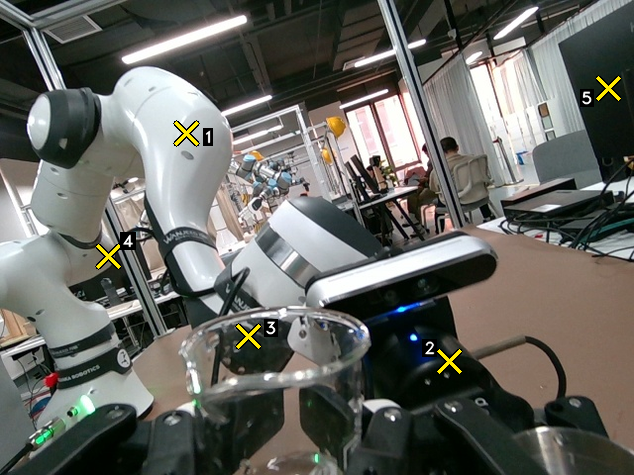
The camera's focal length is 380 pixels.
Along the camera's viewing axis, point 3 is 141 mm out.
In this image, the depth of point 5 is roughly 842 mm.
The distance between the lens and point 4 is 779 mm.
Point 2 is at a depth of 194 mm.
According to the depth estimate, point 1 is 431 mm from the camera.
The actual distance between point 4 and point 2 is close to 768 mm.
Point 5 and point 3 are 1036 mm apart.
